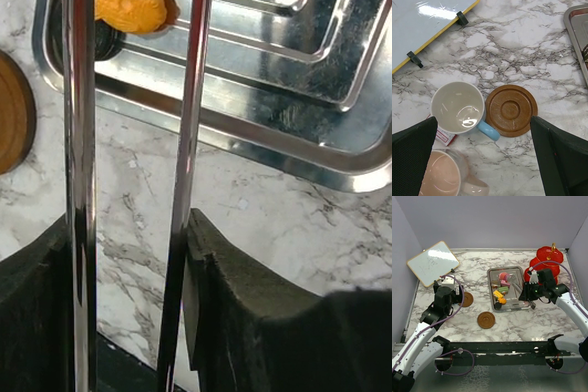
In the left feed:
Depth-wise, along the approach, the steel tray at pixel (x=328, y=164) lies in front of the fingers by 7.7 cm.
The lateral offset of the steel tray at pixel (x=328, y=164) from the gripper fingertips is 11.0 cm right.
